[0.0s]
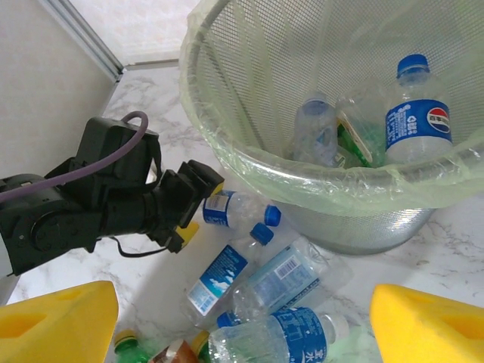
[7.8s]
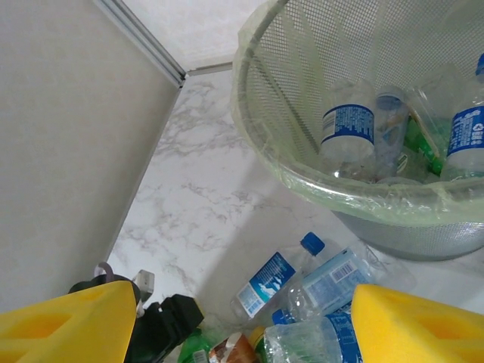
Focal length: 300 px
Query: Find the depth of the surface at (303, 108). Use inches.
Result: The surface at (303, 108) sits about 13.9 inches away.
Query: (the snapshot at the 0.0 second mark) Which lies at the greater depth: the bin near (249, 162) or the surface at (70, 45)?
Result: The surface at (70, 45), I'd say.
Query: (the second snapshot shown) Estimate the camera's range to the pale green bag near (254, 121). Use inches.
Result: Roughly 9.2 inches.
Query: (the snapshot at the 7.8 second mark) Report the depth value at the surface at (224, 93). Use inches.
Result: The camera is 28.6 inches from the surface at (224, 93).
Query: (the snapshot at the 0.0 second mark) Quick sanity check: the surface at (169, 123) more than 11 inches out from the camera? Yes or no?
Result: Yes
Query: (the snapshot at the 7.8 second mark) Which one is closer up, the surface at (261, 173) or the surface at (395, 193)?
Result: The nearer one is the surface at (395, 193).
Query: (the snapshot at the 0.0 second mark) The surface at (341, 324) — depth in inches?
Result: The camera is 14.1 inches from the surface at (341, 324).
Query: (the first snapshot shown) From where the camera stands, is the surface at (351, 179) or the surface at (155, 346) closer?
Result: The surface at (351, 179), I think.
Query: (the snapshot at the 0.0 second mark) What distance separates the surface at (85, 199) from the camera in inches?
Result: It's roughly 11.0 inches from the lens.
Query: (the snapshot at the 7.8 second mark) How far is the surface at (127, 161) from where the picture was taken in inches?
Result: Roughly 31.2 inches from the viewpoint.
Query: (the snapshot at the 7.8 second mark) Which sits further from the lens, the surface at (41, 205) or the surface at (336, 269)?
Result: The surface at (41, 205), it's more distant.
